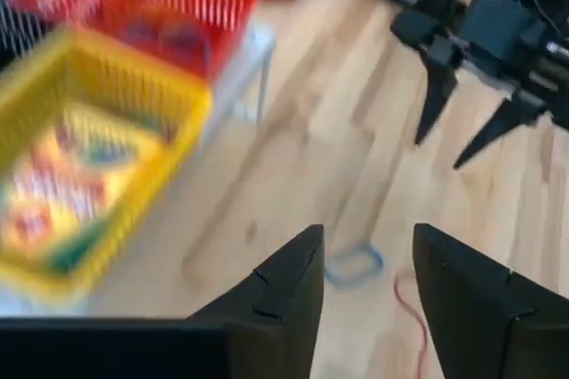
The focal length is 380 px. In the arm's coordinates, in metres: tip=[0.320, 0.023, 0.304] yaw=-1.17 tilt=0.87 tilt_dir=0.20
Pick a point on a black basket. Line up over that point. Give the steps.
Black basket: pixel (0, 32)
Where the gripper would land: (274, 338)
Gap right in the picture ≈ -0.230 m
Gap up in the picture ≈ 0.188 m
Picture right, in the arm's axes = (cos(yaw), sin(yaw)) = (cos(-1.17), sin(-1.17)) = (0.390, -0.921)
Picture up, in the arm's axes = (-sin(yaw), cos(yaw)) = (0.921, 0.390)
Move = gap right * picture right + gap up * picture up = -0.230 * (0.390, -0.921) + 0.188 * (0.921, 0.390) = (0.083, 0.285) m
New position = tip + move = (0.320, 0.023) + (0.083, 0.285) = (0.403, 0.308) m
Length of the move = sqrt(0.083^2 + 0.285^2) = 0.297 m
Already lined up (within 0.02 m)? 0.297 >= 0.02, so no
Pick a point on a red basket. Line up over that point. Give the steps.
Red basket: pixel (170, 7)
Where the gripper would land: (274, 338)
Gap right in the picture ≈ -0.127 m
Gap up in the picture ≈ 0.257 m
Picture right, in the arm's axes = (cos(yaw), sin(yaw)) = (cos(-1.17), sin(-1.17)) = (0.390, -0.921)
Picture up, in the arm's axes = (-sin(yaw), cos(yaw)) = (0.921, 0.390)
Move = gap right * picture right + gap up * picture up = -0.127 * (0.390, -0.921) + 0.257 * (0.921, 0.390) = (0.187, 0.217) m
New position = tip + move = (0.320, 0.023) + (0.187, 0.217) = (0.507, 0.240) m
Length of the move = sqrt(0.187^2 + 0.217^2) = 0.286 m
Already lined up (within 0.02 m)? 0.286 >= 0.02, so no
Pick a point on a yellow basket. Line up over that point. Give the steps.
Yellow basket: pixel (81, 67)
Where the gripper would land: (274, 338)
Gap right in the picture ≈ -0.166 m
Gap up in the picture ≈ 0.160 m
Picture right, in the arm's axes = (cos(yaw), sin(yaw)) = (cos(-1.17), sin(-1.17)) = (0.390, -0.921)
Picture up, in the arm's axes = (-sin(yaw), cos(yaw)) = (0.921, 0.390)
Move = gap right * picture right + gap up * picture up = -0.166 * (0.390, -0.921) + 0.160 * (0.921, 0.390) = (0.083, 0.215) m
New position = tip + move = (0.320, 0.023) + (0.083, 0.215) = (0.403, 0.238) m
Length of the move = sqrt(0.083^2 + 0.215^2) = 0.230 m
Already lined up (within 0.02 m)? 0.230 >= 0.02, so no
